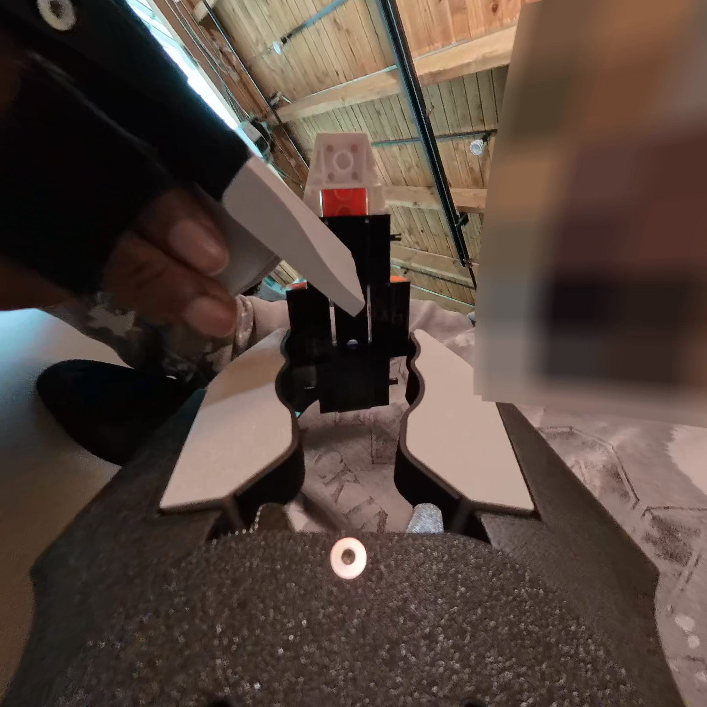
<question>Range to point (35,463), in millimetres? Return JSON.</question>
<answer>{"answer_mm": 167}</answer>
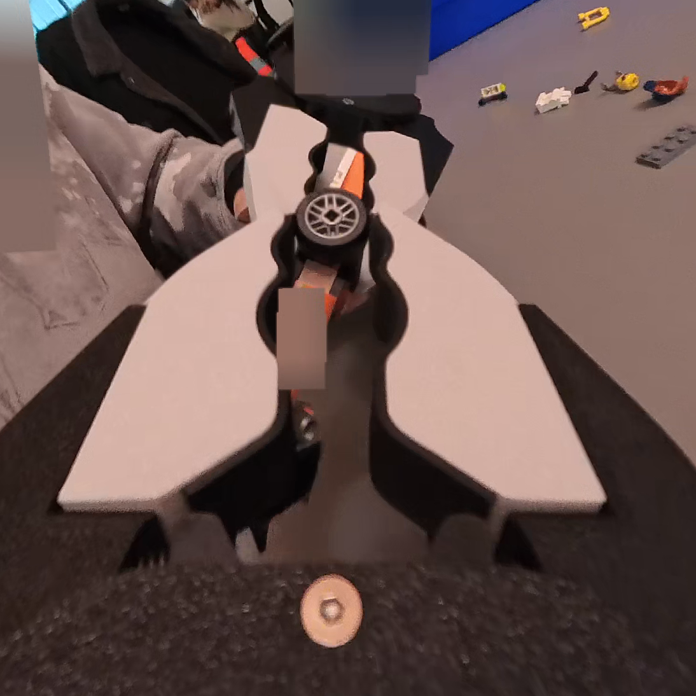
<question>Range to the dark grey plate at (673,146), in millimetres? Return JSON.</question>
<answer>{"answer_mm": 259}</answer>
